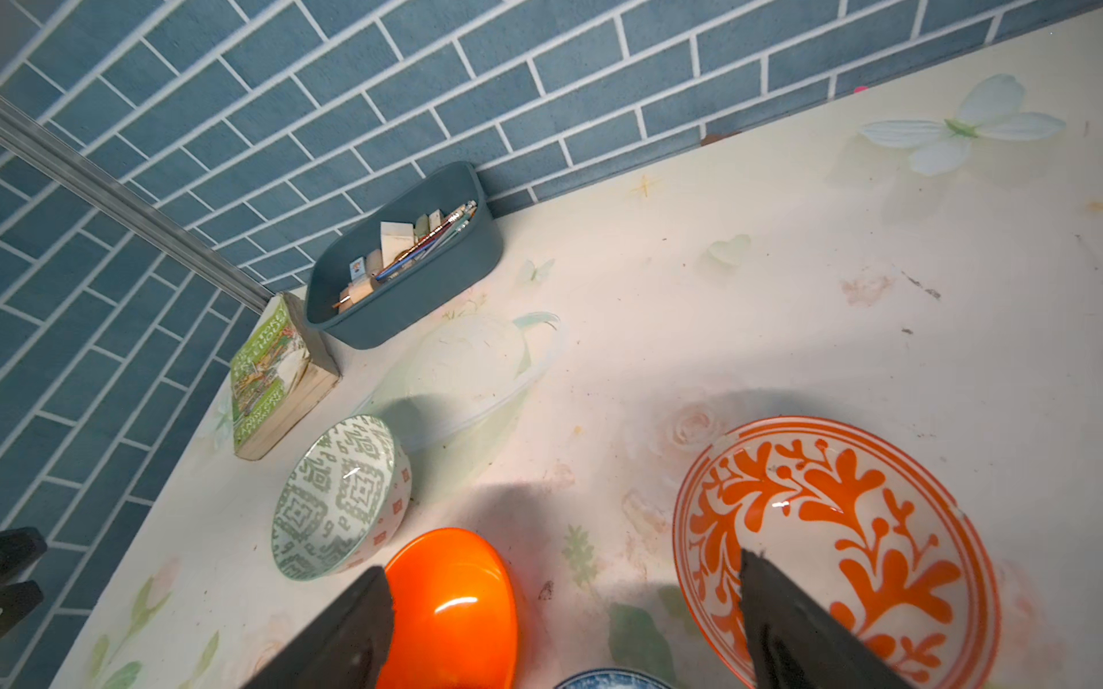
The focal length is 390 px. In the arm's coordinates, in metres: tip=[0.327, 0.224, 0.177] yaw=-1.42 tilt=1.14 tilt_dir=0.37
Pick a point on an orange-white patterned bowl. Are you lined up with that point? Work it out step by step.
Orange-white patterned bowl: at (802, 491)
Going straight down, the gripper lands at: (683, 625)
Offset right in the picture ≈ 0.077 m
Offset up in the picture ≈ 0.057 m
Picture right, in the arm's axes = (cos(yaw), sin(yaw)) = (cos(-1.42), sin(-1.42)) = (0.150, -0.989)
Picture up, in the arm's axes = (-sin(yaw), cos(yaw)) = (0.989, 0.150)
Move = offset right · picture right + offset up · picture up = 0.077 · (0.150, -0.989) + 0.057 · (0.989, 0.150) = (0.068, -0.068) m
New position = tip + move = (0.327, 0.224) + (0.068, -0.068) = (0.395, 0.156) m
Length of the move = √(0.068² + (-0.068)²) = 0.096 m
Lined up (within 0.02 m)? 0.096 ≥ 0.02, so no
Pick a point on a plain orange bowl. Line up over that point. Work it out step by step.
Plain orange bowl: at (454, 644)
Going straight down, the gripper lands at: (683, 625)
Offset right in the picture ≈ -0.140 m
Offset up in the picture ≈ -0.009 m
Picture right, in the arm's axes = (cos(yaw), sin(yaw)) = (cos(-1.42), sin(-1.42)) = (0.150, -0.989)
Picture up, in the arm's axes = (-sin(yaw), cos(yaw)) = (0.989, 0.150)
Move = offset right · picture right + offset up · picture up = -0.140 · (0.150, -0.989) + (-0.009) · (0.989, 0.150) = (-0.030, 0.137) m
New position = tip + move = (0.327, 0.224) + (-0.030, 0.137) = (0.297, 0.361) m
Length of the move = √((-0.030)² + 0.137²) = 0.140 m
Already lined up (within 0.02 m)? 0.140 ≥ 0.02, so no
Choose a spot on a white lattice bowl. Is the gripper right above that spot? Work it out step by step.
White lattice bowl: at (342, 500)
Going straight down, the gripper lands at: (683, 625)
Offset right in the picture ≈ -0.263 m
Offset up in the picture ≈ 0.085 m
Picture right, in the arm's axes = (cos(yaw), sin(yaw)) = (cos(-1.42), sin(-1.42)) = (0.150, -0.989)
Picture up, in the arm's axes = (-sin(yaw), cos(yaw)) = (0.989, 0.150)
Move = offset right · picture right + offset up · picture up = -0.263 · (0.150, -0.989) + 0.085 · (0.989, 0.150) = (0.045, 0.273) m
New position = tip + move = (0.327, 0.224) + (0.045, 0.273) = (0.372, 0.497) m
Length of the move = √(0.045² + 0.273²) = 0.277 m
Lined up (within 0.02 m)? 0.277 ≥ 0.02, so no
